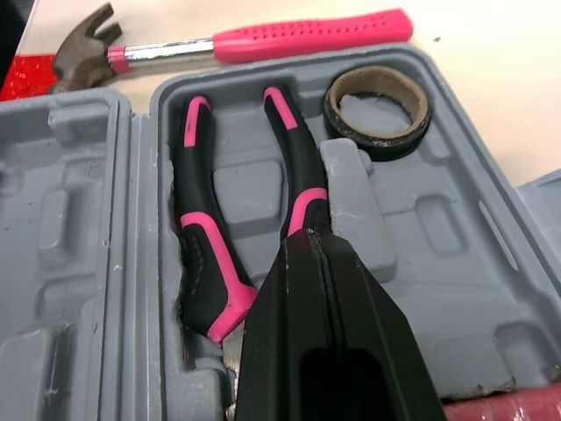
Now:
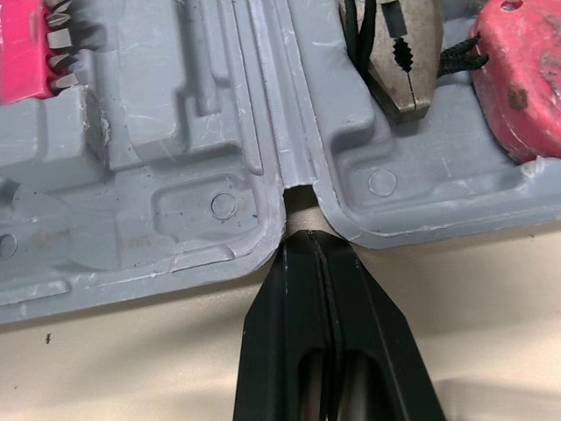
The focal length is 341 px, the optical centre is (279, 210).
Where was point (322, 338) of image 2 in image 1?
on the gripper
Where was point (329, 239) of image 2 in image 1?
on the gripper
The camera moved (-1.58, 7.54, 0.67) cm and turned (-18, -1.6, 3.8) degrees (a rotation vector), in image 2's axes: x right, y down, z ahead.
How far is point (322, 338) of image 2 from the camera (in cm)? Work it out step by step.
In image 1: it moves with the camera, so can't triangulate
Depth by eye ≈ 5.9 cm
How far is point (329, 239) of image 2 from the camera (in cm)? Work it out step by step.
In image 1: it moves with the camera, so can't triangulate
Depth by eye ≈ 8.6 cm
